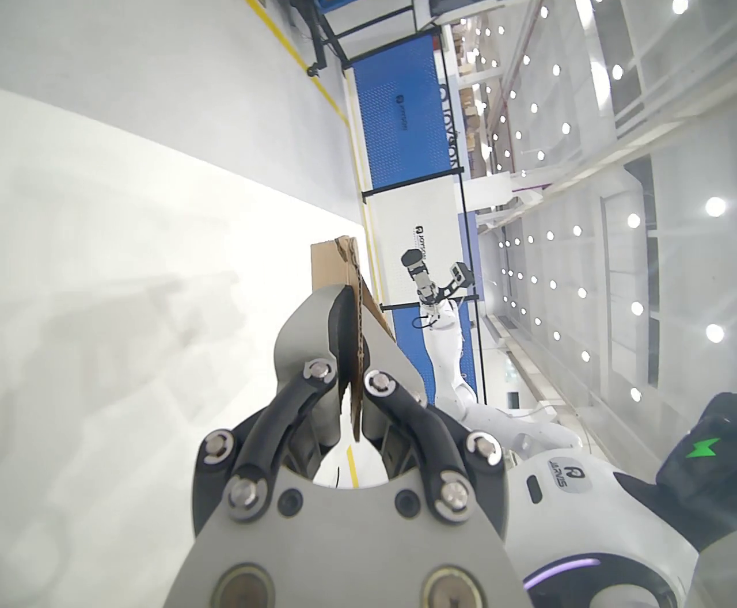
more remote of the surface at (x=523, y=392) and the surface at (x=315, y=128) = The surface at (x=523, y=392).
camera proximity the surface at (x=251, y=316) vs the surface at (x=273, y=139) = The surface at (x=251, y=316).
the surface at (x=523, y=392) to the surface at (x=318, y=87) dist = 6.13 metres.
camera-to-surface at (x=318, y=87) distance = 2.40 metres.
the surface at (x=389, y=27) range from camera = 2.74 metres.
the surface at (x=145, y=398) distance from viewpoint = 0.23 metres.
